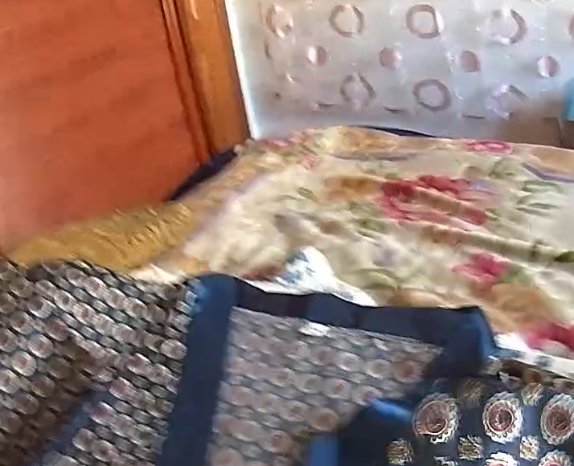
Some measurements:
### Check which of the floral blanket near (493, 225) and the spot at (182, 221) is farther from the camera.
The spot at (182, 221).

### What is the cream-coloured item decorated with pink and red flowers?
It is a floral blanket.

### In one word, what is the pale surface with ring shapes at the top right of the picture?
Wall

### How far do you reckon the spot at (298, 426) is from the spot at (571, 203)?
950 millimeters.

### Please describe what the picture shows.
The picture shows a cream floral blanket and several dark blue patterned fabrics spread out beside an orange-brown wooden panel and a pale wall decorated with circles.

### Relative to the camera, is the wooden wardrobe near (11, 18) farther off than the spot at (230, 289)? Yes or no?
Yes.

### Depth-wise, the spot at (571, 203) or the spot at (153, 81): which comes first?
The spot at (571, 203).

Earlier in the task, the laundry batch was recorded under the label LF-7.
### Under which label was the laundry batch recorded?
Label LF-7

